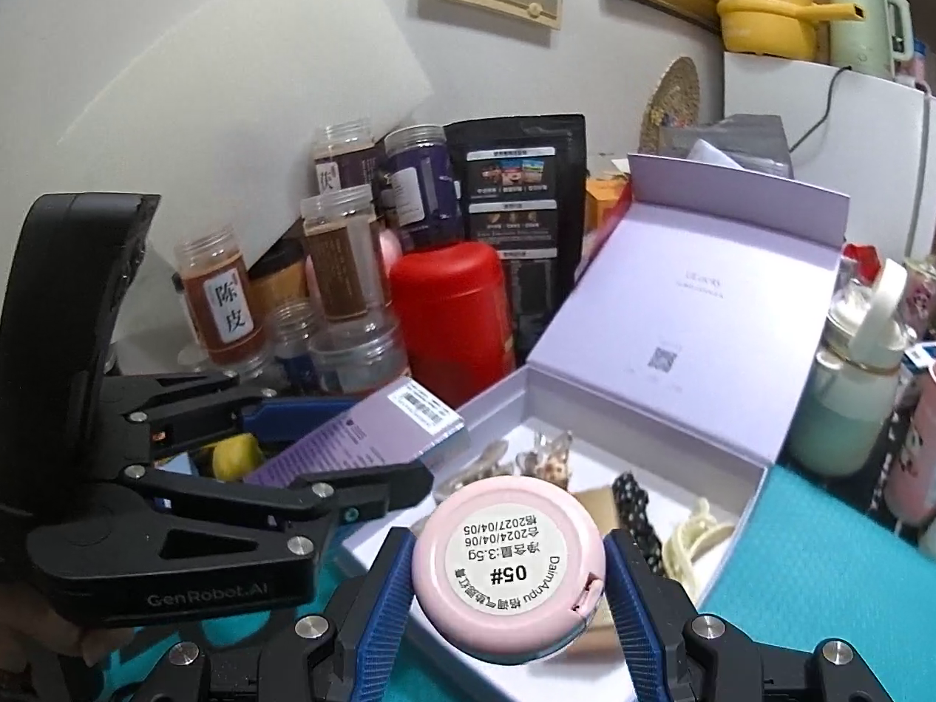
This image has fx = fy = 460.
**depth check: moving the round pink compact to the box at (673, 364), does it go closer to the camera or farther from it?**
farther

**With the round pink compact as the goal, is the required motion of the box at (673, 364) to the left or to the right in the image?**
left

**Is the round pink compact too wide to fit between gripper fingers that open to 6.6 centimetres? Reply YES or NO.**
NO

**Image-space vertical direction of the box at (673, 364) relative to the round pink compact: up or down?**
up

